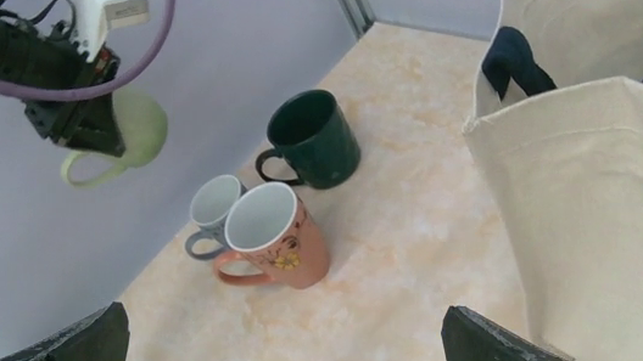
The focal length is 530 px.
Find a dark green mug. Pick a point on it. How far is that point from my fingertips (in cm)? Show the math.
Where the fingertips would meet: pixel (285, 318), depth ≈ 14.9 cm
Dark green mug: pixel (312, 139), depth ≈ 56.8 cm
Forward = object depth − fingertip depth = 56.8 − 14.9 = 41.9 cm
Right of the fingertips ≈ 1.7 cm
Down from the fingertips ≈ -13.5 cm
Distance = √(forward² + right² + down²) = √(41.9² + 1.7² + (-13.5)²) = 44.1 cm
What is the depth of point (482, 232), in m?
0.51
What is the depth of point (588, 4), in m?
0.37
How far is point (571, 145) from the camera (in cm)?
26.4
